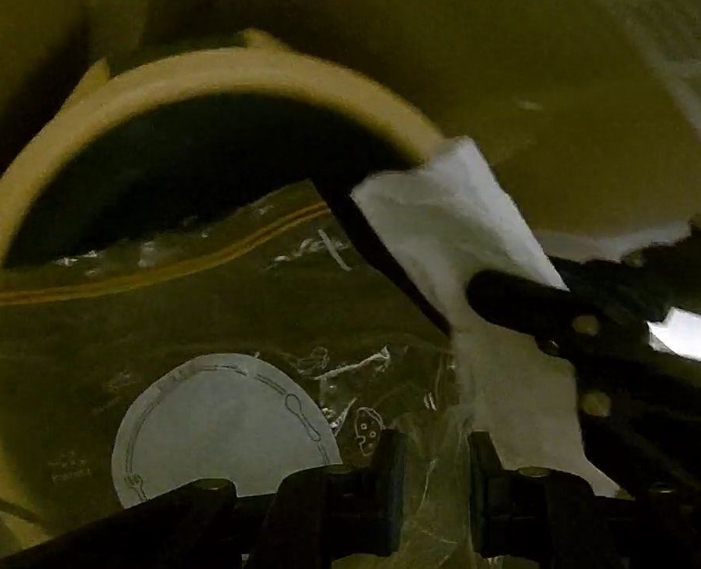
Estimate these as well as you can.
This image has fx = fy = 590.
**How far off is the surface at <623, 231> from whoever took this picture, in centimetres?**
29.9cm

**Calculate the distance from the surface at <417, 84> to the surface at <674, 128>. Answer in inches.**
5.0in

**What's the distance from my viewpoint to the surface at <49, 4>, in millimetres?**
168mm

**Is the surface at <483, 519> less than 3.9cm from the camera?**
No

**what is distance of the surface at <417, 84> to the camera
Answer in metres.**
0.276m

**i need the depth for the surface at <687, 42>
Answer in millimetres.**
157mm

